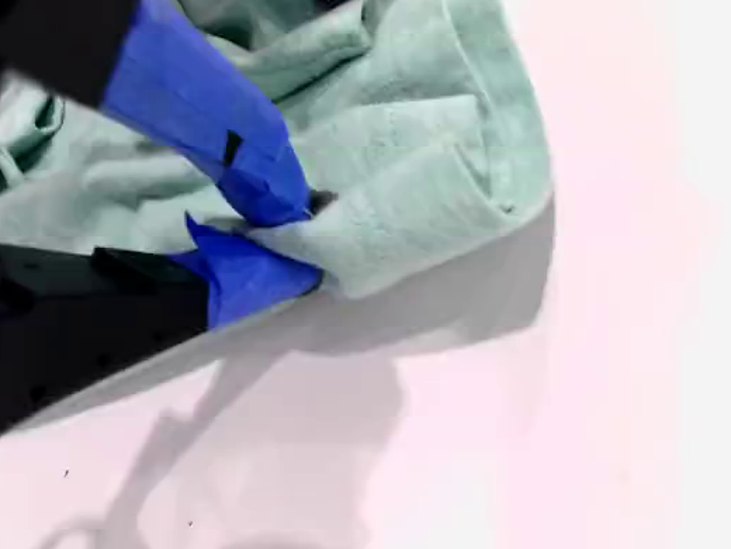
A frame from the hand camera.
i need the depth for the spot at (657, 318)
In inches, please. Use a full sentence.
Answer: From the lens, the spot at (657, 318) is about 5.0 inches away.
i need the depth for the spot at (548, 425)
In inches, please. Use a full sentence.
Answer: From the lens, the spot at (548, 425) is about 5.1 inches away.
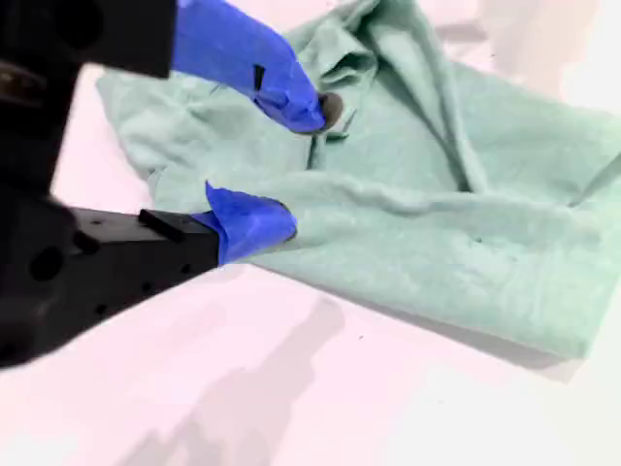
i need the depth for the spot at (187, 307)
In inches, please. Use a full sentence.
Answer: From the lens, the spot at (187, 307) is about 8.2 inches away.
i need the depth for the spot at (506, 136)
In inches, please. Use a full sentence.
Answer: From the lens, the spot at (506, 136) is about 7.8 inches away.
